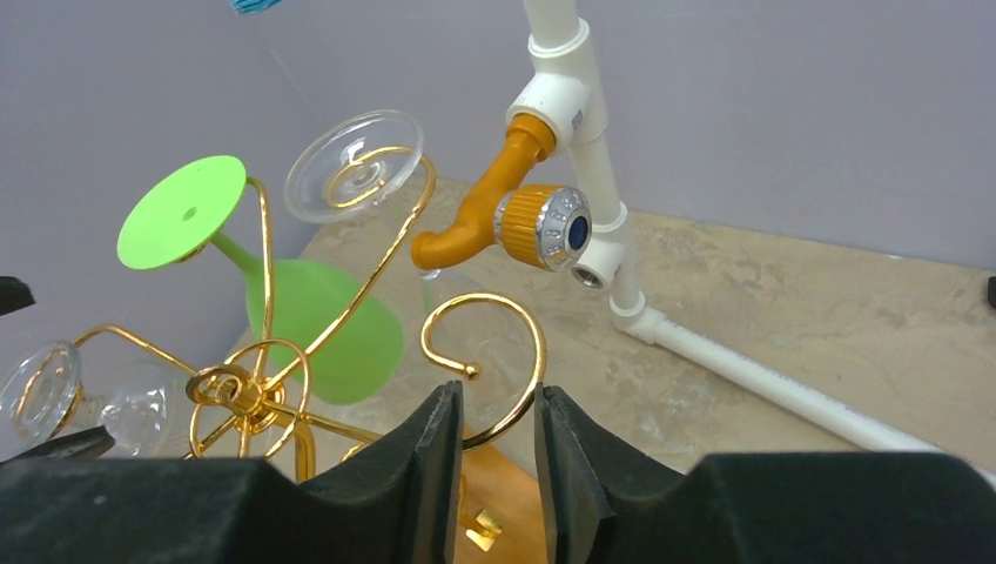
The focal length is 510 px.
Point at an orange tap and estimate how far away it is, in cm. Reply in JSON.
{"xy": [441, 249], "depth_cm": 25.5}
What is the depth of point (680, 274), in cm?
54.0
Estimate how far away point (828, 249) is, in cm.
50.5
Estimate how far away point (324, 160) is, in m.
0.242
